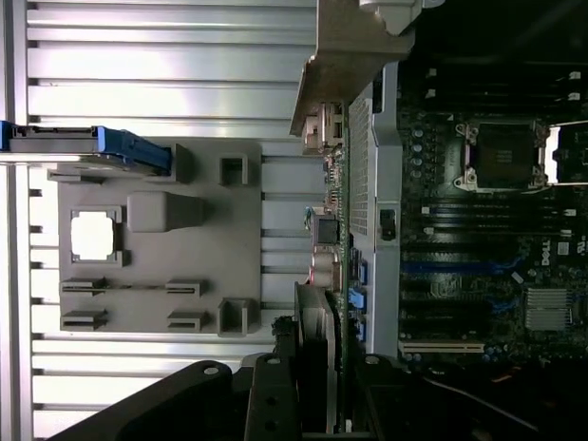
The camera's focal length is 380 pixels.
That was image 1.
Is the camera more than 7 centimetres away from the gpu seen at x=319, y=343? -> Yes.
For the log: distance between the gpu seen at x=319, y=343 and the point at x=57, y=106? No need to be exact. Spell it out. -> Forty-two centimetres.
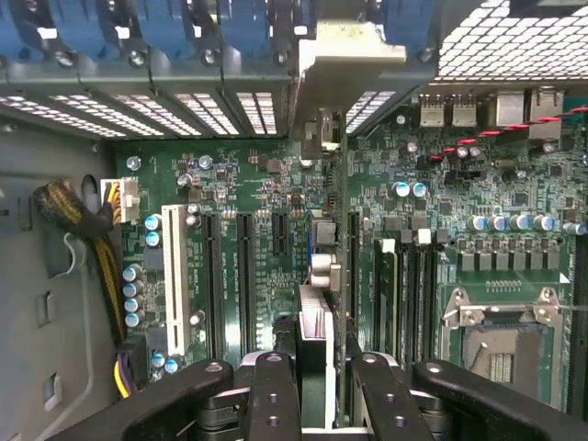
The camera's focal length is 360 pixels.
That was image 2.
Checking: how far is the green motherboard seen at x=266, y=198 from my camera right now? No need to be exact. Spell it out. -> Twenty-one centimetres.
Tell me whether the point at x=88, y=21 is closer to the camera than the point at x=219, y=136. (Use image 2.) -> Yes.
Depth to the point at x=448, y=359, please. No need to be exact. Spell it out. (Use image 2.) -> Twenty-two centimetres.
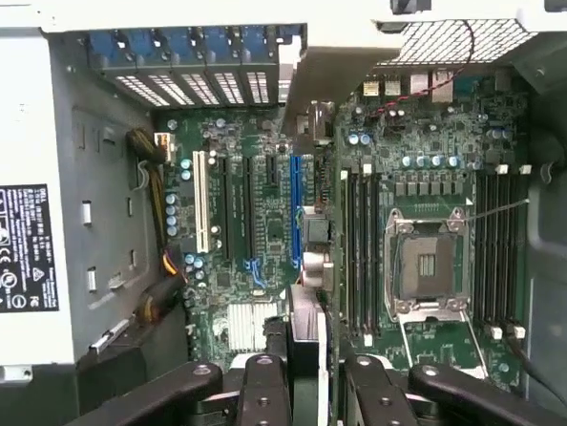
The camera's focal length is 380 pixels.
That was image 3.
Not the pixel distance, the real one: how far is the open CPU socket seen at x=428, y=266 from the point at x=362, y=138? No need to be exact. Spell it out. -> Thirteen centimetres.
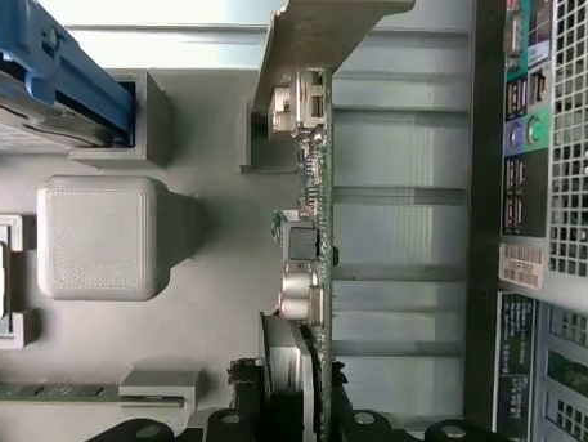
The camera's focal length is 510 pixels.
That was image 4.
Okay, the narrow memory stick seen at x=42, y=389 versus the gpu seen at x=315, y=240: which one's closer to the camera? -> The gpu.
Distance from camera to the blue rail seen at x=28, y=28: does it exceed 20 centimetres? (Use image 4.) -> No.
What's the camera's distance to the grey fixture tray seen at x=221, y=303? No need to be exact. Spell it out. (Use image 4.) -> Twenty-six centimetres.
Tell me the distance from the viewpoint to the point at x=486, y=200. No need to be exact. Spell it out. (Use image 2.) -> Twenty-two centimetres.
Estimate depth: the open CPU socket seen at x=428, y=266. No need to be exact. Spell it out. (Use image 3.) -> Thirty-four centimetres.
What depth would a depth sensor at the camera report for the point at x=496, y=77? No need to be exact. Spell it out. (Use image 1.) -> Thirty-eight centimetres.
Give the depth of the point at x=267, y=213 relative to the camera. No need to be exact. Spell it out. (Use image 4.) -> Twenty-six centimetres.
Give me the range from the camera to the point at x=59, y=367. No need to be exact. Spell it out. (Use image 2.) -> Seventeen centimetres.
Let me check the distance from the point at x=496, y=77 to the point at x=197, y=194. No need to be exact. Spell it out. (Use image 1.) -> Thirty-three centimetres.
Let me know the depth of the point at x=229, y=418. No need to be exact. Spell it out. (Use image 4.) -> Eleven centimetres.
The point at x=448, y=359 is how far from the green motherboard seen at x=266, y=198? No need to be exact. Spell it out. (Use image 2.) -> Fifteen centimetres.
